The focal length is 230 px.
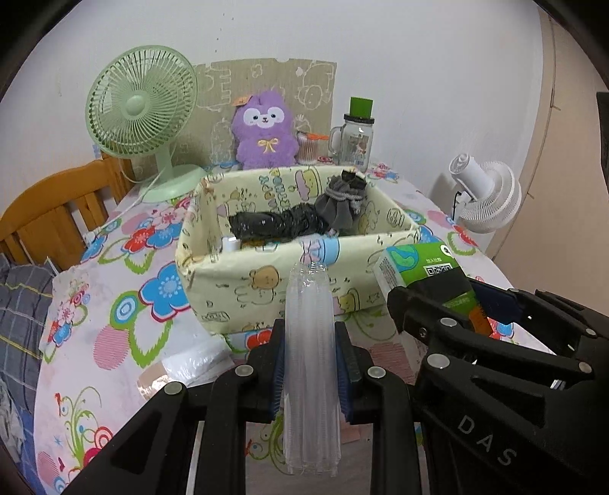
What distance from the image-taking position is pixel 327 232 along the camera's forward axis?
0.872ft

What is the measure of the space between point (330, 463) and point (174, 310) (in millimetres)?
220

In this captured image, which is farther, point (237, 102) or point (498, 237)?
point (498, 237)

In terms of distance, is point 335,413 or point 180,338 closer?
point 335,413

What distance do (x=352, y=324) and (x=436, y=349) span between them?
0.16 m

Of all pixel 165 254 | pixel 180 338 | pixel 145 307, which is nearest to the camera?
pixel 180 338

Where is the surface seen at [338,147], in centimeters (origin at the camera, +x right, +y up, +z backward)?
(7.6, 28.6, -51.0)

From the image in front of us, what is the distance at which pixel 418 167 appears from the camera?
70.0cm

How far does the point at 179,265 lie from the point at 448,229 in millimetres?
426

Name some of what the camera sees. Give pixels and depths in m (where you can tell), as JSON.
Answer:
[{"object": "fabric box", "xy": [267, 281], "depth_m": 0.159}, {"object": "clear plastic sleeve", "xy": [310, 354]}]

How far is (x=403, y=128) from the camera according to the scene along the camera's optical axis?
592 millimetres

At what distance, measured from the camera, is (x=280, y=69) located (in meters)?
0.42

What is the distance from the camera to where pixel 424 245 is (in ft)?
0.44

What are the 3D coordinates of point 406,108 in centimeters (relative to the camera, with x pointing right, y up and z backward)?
(30.3, 48.2, -54.7)

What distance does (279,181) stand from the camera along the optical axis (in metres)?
0.27

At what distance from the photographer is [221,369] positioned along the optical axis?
17.7 cm

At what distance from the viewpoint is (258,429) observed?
14.8 centimetres

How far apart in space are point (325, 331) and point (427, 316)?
0.05 metres
